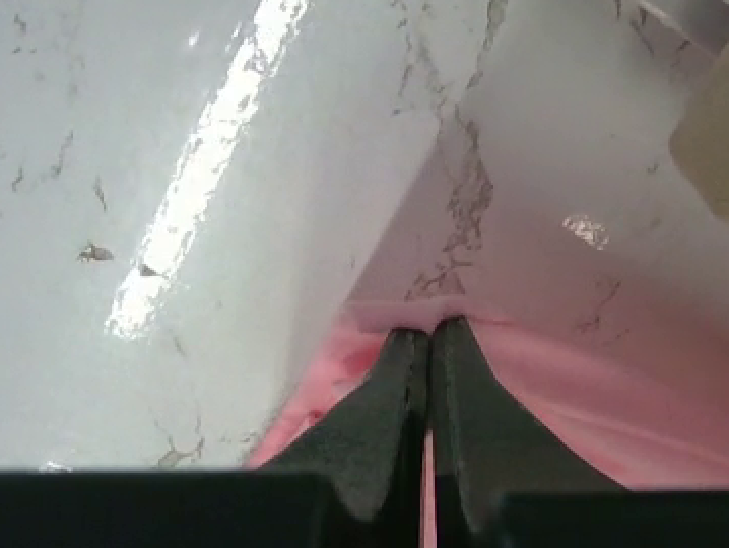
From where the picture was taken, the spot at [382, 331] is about 9 inches away.
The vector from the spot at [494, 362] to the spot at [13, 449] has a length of 6 inches.
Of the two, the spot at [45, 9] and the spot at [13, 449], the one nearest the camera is the spot at [45, 9].
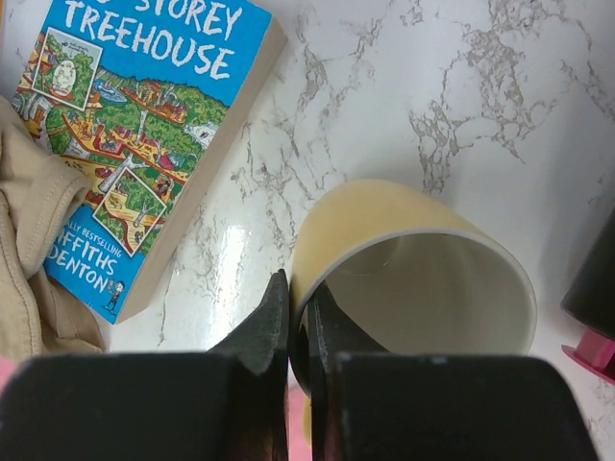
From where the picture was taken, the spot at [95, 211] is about 9 inches away.
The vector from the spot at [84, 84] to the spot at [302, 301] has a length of 8 inches.
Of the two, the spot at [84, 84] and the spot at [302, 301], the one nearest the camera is the spot at [302, 301].
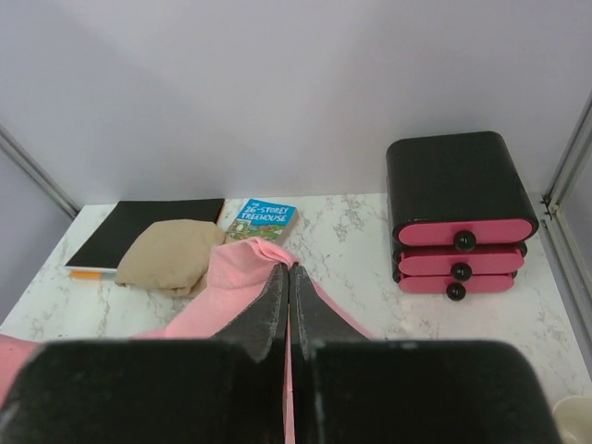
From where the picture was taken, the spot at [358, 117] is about 26 inches away.
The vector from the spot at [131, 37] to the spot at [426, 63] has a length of 19 inches.
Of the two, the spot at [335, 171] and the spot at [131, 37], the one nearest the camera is the spot at [131, 37].
